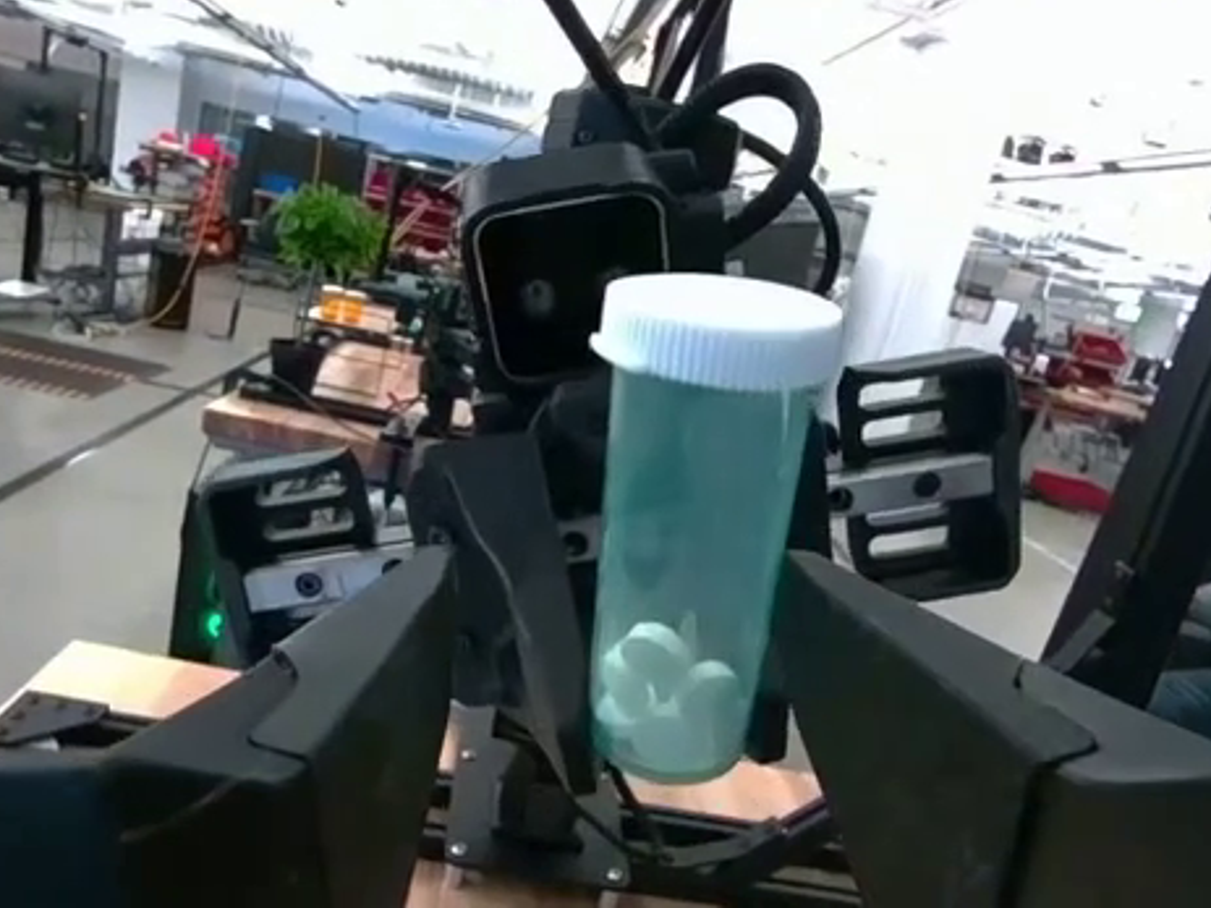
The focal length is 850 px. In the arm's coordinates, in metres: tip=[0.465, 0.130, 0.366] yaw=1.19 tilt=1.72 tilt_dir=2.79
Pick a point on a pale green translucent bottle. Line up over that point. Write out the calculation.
Pale green translucent bottle: pixel (715, 344)
Where the gripper would land: (632, 591)
Error right in the image ≈ 0.002 m
Error up in the image ≈ -0.005 m, after correcting for the viewing angle (in raw pixels, the point is above the landing spot)
Image right, in the arm's axes = (cos(yaw), sin(yaw)) = (cos(1.19), sin(1.19)) = (0.372, 0.928)
Image up, in the arm's axes = (-sin(yaw), cos(yaw)) = (-0.928, 0.372)
Move = error right · image right + error up · image up = 0.002 · (0.372, 0.928) + (-0.005) · (-0.928, 0.372) = (0.005, 0.000) m
Goal = tip + move = (0.465, 0.130) + (0.005, 0.000) = (0.470, 0.130) m
Length of the move = √(0.005² + 0.000²) = 0.005 m
Already lined up (within 0.02 m)? 0.005 < 0.02, so yes
